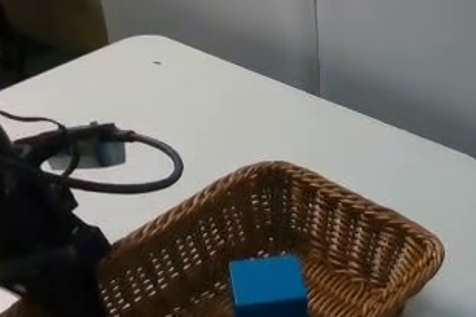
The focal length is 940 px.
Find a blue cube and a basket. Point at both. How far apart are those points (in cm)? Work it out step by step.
Blue cube: at (268, 302), depth ≈ 65.4 cm
Basket: at (393, 252), depth ≈ 73.3 cm
Offset in the image plane ≈ 9.7 cm
Depth offset = 73.3 - 65.4 = 7.9 cm
Distance = √(offset in the image plane² + depth offset²) = √(9.7² + 7.9²) = 12.5 cm
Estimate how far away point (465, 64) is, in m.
0.939
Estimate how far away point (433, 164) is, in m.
0.922
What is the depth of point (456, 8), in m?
0.916
